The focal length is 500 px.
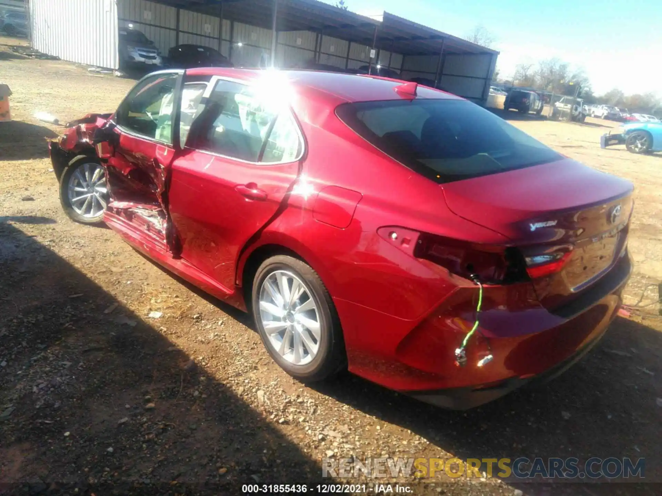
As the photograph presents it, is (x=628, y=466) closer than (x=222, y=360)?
Yes

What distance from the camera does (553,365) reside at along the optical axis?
233cm

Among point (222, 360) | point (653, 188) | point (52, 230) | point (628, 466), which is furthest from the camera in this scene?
point (653, 188)

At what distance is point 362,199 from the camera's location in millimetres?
2367

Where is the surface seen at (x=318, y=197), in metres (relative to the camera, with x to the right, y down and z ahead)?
(-0.06, -0.26, 2.54)

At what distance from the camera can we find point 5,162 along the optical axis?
7.17 meters

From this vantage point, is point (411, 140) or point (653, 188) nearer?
point (411, 140)

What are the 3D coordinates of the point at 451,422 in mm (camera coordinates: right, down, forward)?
(653, 943, 2693)

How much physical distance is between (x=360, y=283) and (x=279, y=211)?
67 cm

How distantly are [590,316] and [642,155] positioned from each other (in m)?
17.6

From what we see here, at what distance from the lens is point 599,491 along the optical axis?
230 cm

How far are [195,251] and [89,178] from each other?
2171 mm

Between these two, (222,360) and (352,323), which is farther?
(222,360)

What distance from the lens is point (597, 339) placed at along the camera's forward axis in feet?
8.77

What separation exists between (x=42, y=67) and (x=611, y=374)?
24111 millimetres

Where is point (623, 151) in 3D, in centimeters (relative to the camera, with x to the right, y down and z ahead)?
(1053, -349, 1795)

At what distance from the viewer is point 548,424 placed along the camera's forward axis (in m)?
2.70

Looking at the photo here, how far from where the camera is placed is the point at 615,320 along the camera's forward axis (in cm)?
386

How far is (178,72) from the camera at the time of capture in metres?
3.91

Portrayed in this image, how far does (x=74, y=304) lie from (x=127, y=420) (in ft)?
4.56

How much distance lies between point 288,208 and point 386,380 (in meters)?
1.02

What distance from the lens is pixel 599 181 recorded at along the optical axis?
268 centimetres

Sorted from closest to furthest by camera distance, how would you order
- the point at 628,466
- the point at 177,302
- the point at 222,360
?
1. the point at 628,466
2. the point at 222,360
3. the point at 177,302
